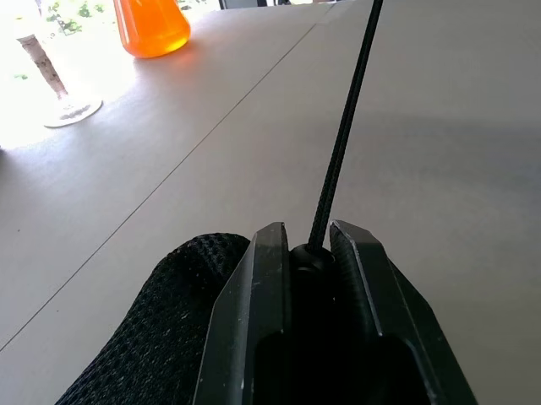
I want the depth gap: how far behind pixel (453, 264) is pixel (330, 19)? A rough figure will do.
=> 26 cm
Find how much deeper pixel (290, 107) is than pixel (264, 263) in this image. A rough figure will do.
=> 20 cm
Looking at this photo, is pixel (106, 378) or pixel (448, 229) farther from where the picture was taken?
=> pixel (448, 229)
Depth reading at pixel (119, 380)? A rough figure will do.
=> 8 cm
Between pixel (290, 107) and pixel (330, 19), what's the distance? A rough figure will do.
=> 21 cm
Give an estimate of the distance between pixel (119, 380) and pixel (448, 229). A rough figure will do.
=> 15 cm
